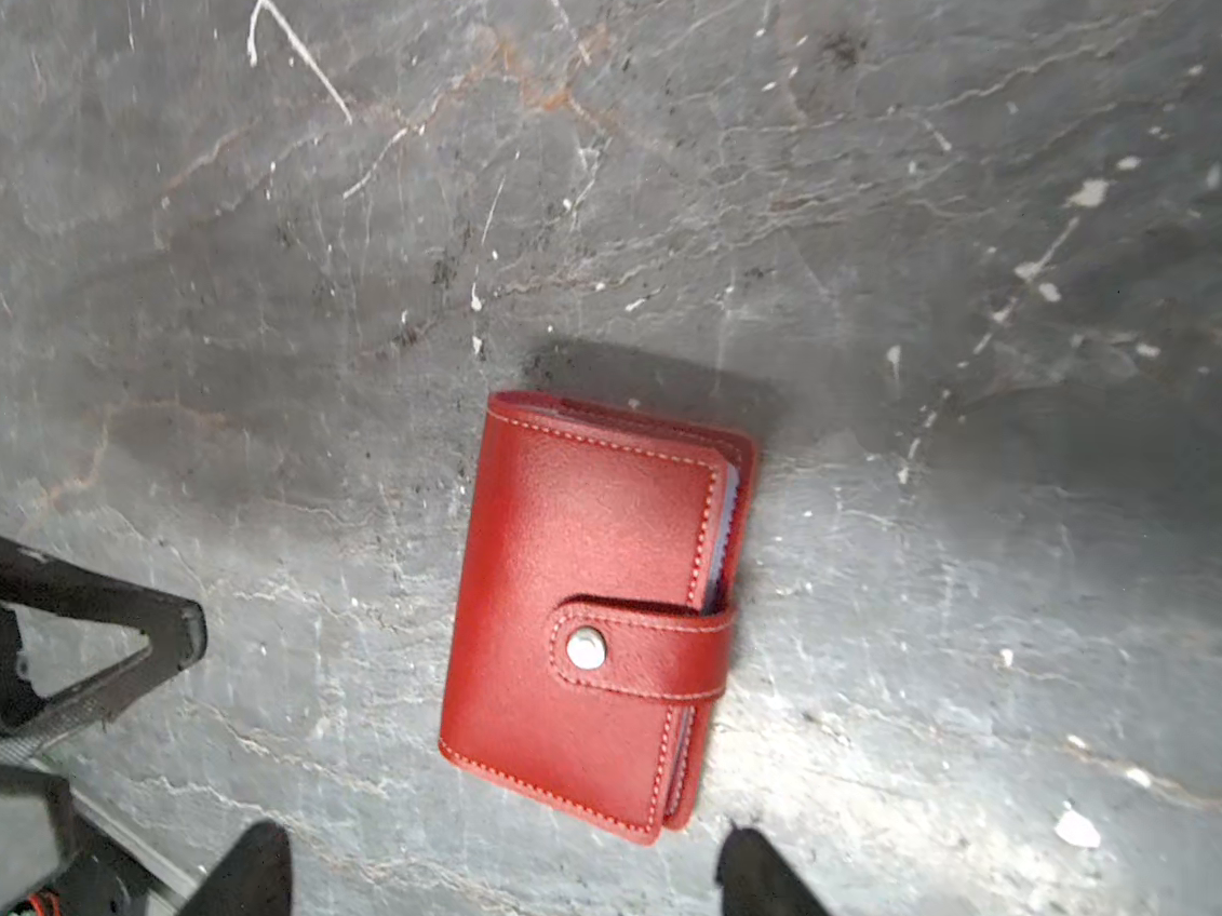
What does the red card holder measure across? In centimetres, please. Answer in JSON.

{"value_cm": 7.7}

